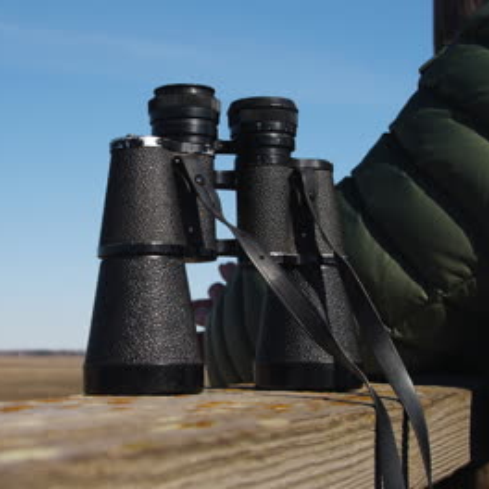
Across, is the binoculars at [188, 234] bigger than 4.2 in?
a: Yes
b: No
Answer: a
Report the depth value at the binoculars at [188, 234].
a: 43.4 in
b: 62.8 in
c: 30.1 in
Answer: c
